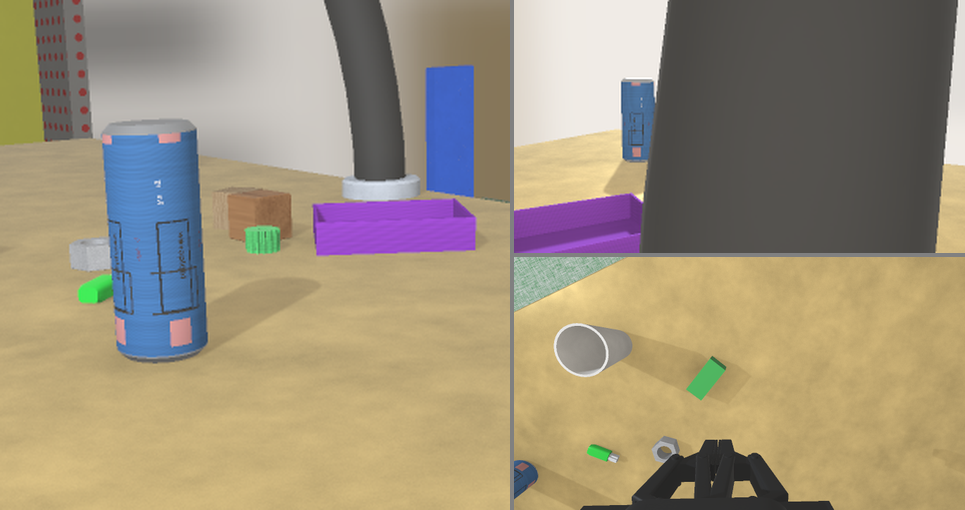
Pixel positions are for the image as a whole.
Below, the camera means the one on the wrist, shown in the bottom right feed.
how much to nudge the hand left or right for the plug at [602, 453]
(A) right: 21 cm (B) left: 21 cm
(B) left: 21 cm
Please report the left/right offset of the cup at [590, 348] from the gripper.
(A) left: 20 cm (B) right: 20 cm
(A) left: 20 cm
Please report the distance between the fingertips and the nut at [661, 453].
(A) 17 cm (B) 30 cm (C) 51 cm
(B) 30 cm
Before grasping the block at [706, 378], what lateral and vertical alignment move is needed?
(A) right: 3 cm / up: 1 cm (B) left: 3 cm / up: 1 cm
(B) left: 3 cm / up: 1 cm
After a 32 cm push forward along its pointing axis, is the end effector still shy of the cup at [590, 348]?
(A) No (B) Yes
(A) No
Operator here: in the gripper camera, should I jog up or down to aim at the plug at [602, 453]?
(A) up (B) down
(B) down
How far is the block at [706, 378] beyond where the jaws currently end, along the gripper axis?
(A) 32 cm (B) 49 cm (C) 21 cm (D) 14 cm
(C) 21 cm
